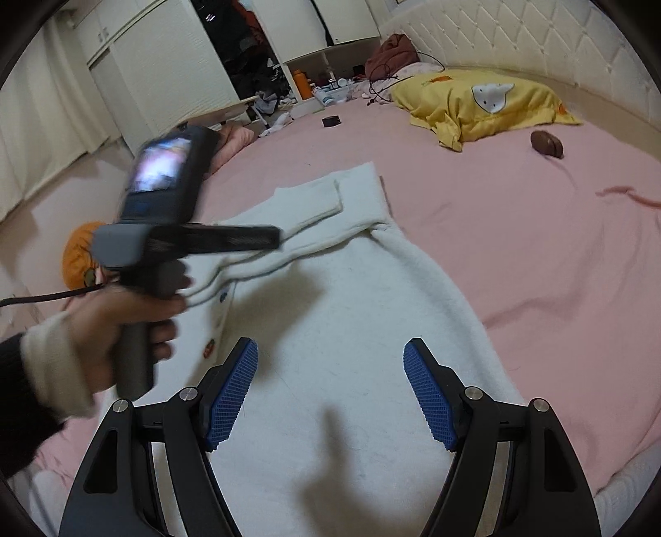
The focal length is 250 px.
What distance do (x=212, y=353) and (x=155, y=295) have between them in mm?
125

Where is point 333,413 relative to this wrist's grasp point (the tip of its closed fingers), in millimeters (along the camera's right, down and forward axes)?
(2, 58, 28)

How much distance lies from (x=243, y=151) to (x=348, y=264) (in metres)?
1.171

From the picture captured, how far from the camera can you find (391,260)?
0.777ft

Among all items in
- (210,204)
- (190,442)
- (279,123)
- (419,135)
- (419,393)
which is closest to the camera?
(190,442)

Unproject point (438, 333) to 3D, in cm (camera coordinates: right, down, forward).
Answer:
(7.8, 4.0, 16.6)

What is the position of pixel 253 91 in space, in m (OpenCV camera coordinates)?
(-0.485, -1.178, 1.249)

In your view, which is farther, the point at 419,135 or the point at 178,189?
the point at 419,135

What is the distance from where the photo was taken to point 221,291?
0.314 meters

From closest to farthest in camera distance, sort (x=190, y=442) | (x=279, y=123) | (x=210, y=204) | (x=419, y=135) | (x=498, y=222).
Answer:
(x=190, y=442), (x=498, y=222), (x=419, y=135), (x=210, y=204), (x=279, y=123)

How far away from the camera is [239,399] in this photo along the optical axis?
0.088 metres

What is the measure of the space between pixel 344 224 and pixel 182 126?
1.058 metres

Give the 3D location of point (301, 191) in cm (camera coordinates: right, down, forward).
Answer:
(-4.9, -15.1, 42.8)

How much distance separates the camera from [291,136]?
3.088 feet

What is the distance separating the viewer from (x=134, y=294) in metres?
0.121

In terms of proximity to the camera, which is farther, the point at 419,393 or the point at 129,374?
the point at 129,374

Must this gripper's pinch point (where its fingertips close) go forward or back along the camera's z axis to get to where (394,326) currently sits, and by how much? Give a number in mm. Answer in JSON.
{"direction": "forward", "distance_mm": 59}

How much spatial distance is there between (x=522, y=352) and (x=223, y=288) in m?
0.336

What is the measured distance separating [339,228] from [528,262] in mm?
212

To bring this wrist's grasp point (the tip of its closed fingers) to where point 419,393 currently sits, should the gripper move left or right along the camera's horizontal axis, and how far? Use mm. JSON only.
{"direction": "right", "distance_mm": 36}

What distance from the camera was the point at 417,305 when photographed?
19.1 cm

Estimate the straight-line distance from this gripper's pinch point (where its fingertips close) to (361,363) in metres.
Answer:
0.060

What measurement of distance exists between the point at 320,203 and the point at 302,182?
0.554 feet

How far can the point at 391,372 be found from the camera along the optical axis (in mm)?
163

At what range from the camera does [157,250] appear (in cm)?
12.4

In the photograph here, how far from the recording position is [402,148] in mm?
463
